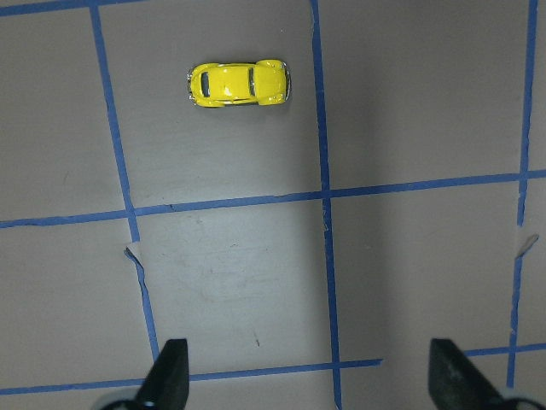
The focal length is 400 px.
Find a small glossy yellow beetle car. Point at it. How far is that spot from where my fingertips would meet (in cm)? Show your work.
Where the fingertips would meet: pixel (306, 348), depth ≈ 16.0 cm
Small glossy yellow beetle car: pixel (217, 84), depth ≈ 42.3 cm
Forward = object depth − fingertip depth = 42.3 − 16.0 = 26.3 cm
Right of the fingertips ≈ -7.5 cm
Down from the fingertips ≈ -18.7 cm
Distance = √(forward² + right² + down²) = √(26.3² + (-7.5)² + (-18.7)²) = 33.1 cm
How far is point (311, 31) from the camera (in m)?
0.443
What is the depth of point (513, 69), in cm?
45.4
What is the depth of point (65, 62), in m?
0.448
